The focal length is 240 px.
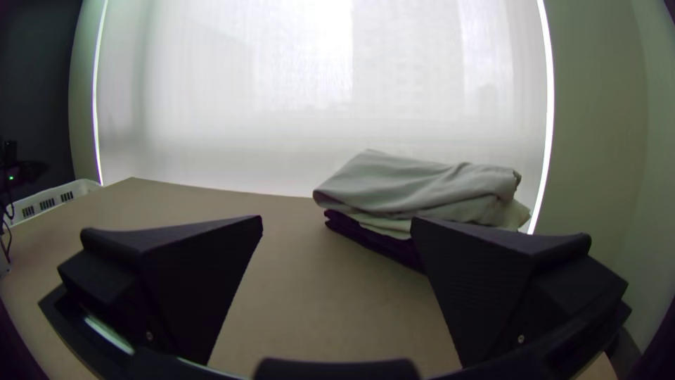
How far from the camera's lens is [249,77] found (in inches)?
24.15

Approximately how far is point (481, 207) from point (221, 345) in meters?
0.314

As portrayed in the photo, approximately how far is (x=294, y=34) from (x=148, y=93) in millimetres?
605

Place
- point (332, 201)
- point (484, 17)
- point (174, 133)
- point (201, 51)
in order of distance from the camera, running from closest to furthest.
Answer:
point (332, 201)
point (484, 17)
point (201, 51)
point (174, 133)

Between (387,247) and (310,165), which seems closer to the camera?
(387,247)

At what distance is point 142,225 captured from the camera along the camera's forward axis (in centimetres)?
37.7

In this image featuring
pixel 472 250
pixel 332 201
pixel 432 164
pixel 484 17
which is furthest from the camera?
pixel 484 17

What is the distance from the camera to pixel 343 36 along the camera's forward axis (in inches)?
22.04

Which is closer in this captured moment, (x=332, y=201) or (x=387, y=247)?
(x=387, y=247)

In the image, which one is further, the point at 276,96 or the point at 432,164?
the point at 276,96

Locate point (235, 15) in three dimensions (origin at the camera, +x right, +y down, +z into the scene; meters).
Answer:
(-0.303, -0.432, 0.577)

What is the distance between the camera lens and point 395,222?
1.006 ft

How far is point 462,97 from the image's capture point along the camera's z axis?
0.554 metres

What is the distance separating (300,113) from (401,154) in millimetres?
280

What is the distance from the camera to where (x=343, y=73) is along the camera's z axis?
1.908 ft

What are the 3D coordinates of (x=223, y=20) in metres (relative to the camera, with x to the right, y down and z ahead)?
(-0.347, -0.429, 0.583)

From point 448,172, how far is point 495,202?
104 mm

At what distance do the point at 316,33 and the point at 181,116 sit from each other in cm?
50.8

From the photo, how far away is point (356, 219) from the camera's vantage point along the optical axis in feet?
1.205

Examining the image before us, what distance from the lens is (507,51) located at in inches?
19.79

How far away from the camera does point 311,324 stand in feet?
0.696

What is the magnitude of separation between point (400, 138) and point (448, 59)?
24.7 cm

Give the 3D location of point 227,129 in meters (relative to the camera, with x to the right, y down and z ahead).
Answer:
(-0.325, -0.092, 0.654)
